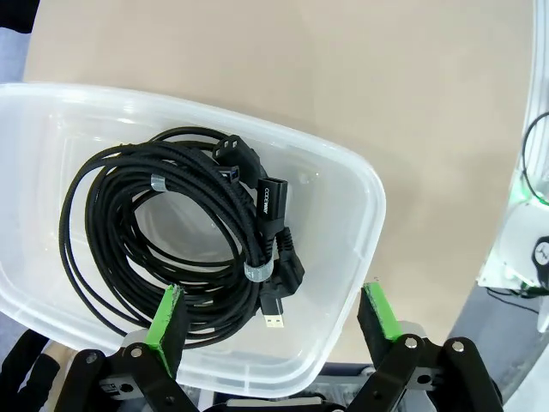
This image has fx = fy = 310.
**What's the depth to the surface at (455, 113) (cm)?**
About 28.4 cm

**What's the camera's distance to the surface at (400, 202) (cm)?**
About 31.2 cm

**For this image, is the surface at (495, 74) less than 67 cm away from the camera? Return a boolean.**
True

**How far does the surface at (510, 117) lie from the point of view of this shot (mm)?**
About 285 mm

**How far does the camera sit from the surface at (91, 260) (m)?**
About 0.304 m

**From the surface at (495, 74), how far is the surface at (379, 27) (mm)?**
About 155 mm

